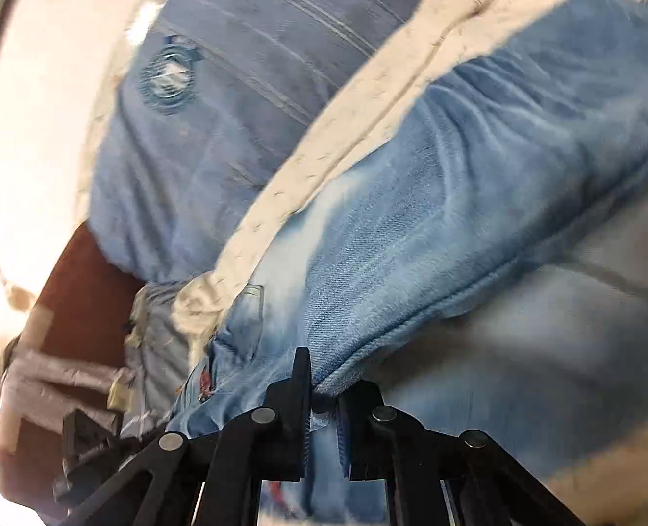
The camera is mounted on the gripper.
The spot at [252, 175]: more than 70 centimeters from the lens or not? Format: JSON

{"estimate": false}

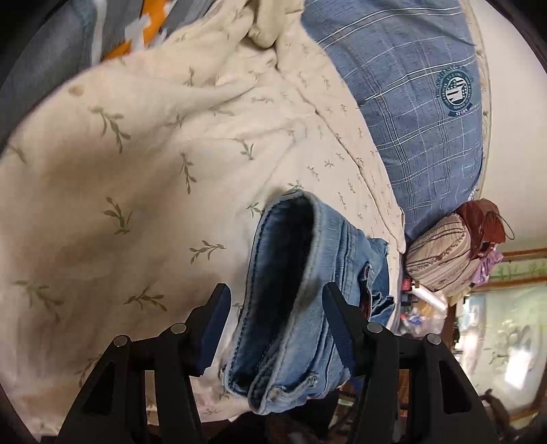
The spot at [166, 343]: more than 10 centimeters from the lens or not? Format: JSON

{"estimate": false}

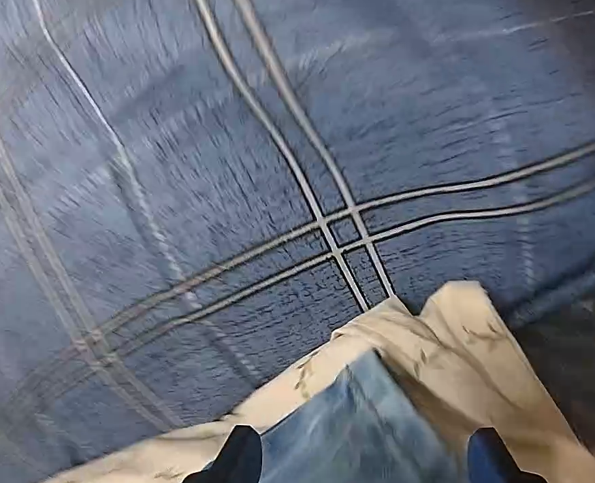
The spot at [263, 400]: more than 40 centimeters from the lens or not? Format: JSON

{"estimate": false}

